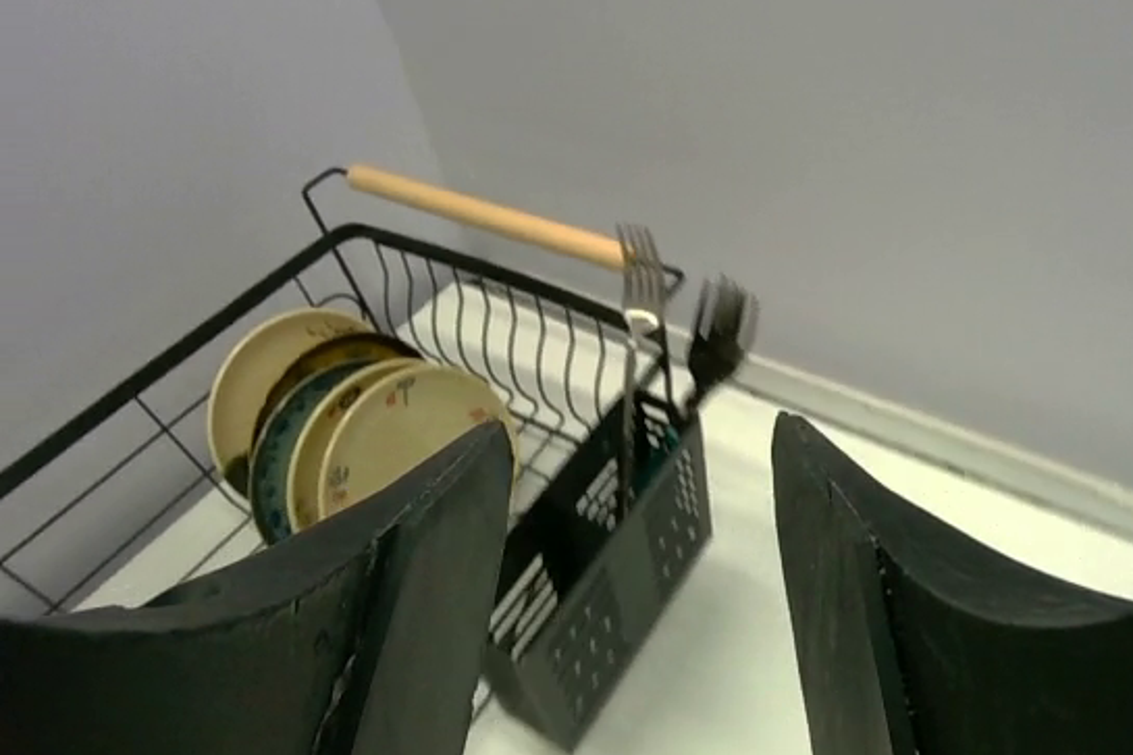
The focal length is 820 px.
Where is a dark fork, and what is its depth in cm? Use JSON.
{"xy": [728, 308], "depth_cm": 38.8}
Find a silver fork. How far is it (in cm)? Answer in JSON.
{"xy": [645, 273], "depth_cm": 43.7}
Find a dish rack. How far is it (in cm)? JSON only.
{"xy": [117, 510], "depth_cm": 61.9}
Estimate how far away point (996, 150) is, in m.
0.444
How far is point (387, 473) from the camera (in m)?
0.520
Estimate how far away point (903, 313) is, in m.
0.562
